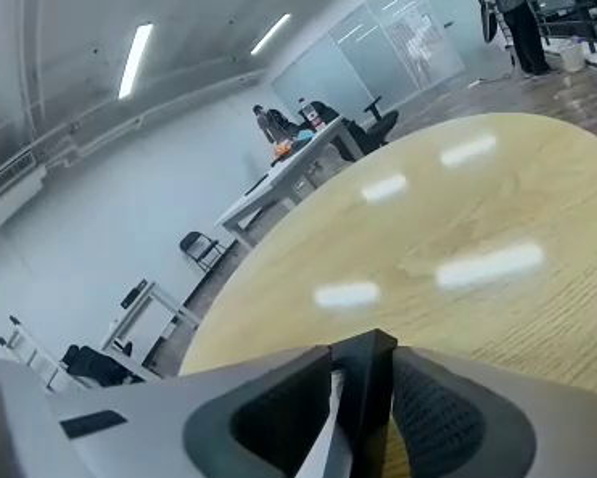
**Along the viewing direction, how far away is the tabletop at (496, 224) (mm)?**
137 millimetres.

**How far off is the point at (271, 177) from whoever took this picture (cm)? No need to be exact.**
107 centimetres.

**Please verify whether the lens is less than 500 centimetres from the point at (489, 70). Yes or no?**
Yes.

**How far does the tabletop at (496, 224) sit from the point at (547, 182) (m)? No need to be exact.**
0.06 metres.

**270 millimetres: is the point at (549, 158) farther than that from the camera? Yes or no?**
No.

